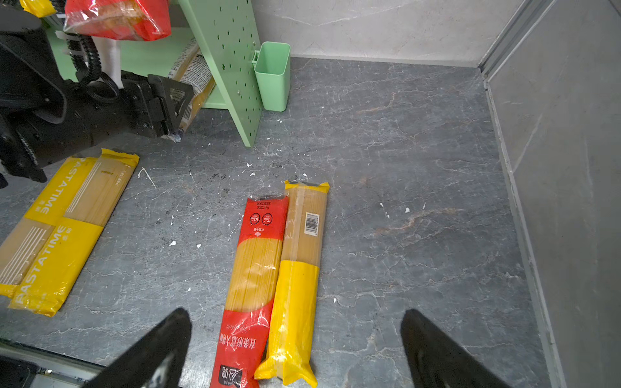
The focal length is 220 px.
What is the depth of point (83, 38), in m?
0.207
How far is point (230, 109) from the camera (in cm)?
38.0
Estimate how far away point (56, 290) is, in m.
0.378
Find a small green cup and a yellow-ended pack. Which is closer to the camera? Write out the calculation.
Small green cup: pixel (272, 58), depth ~ 48.7 cm
Yellow-ended pack: pixel (44, 288), depth ~ 37.7 cm
Compare the depths: 37.7 < 48.7
Closer: yellow-ended pack
